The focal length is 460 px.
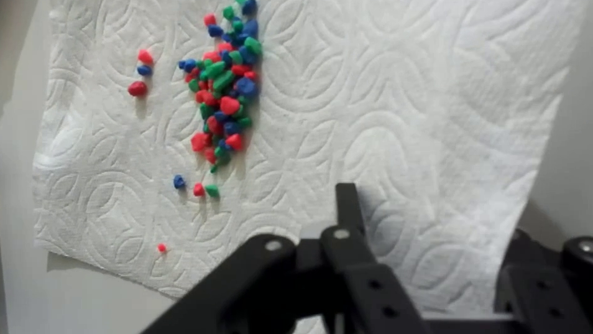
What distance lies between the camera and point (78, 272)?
0.914 feet

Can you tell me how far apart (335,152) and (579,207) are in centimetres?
9.0

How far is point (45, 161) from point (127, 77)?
0.255 ft

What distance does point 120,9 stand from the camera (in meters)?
0.248

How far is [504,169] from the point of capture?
132 mm

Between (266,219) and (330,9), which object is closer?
(330,9)

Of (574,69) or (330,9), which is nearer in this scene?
(574,69)

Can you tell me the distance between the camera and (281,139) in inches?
7.99

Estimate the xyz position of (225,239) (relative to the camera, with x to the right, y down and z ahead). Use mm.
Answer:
(-34, 35, 221)

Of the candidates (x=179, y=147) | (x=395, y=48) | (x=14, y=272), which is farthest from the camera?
(x=14, y=272)

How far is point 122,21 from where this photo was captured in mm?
248

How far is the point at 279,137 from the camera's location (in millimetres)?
204

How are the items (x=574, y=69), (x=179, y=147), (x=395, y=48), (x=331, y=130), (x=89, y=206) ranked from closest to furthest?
1. (x=574, y=69)
2. (x=395, y=48)
3. (x=331, y=130)
4. (x=179, y=147)
5. (x=89, y=206)

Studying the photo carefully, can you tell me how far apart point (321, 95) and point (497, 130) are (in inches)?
3.05

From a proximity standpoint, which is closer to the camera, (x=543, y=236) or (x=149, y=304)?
(x=543, y=236)

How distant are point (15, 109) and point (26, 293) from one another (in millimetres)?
119

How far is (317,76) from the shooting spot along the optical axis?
0.193m

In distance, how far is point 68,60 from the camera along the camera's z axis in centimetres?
27.0

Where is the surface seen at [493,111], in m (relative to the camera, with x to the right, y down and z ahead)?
(0.060, -0.017, 0.136)

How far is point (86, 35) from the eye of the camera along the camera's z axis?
262 millimetres

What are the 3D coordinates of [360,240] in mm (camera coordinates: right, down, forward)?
(17, 20, 123)

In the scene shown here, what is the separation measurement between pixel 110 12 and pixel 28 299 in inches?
7.60

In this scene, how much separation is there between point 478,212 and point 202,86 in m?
0.141
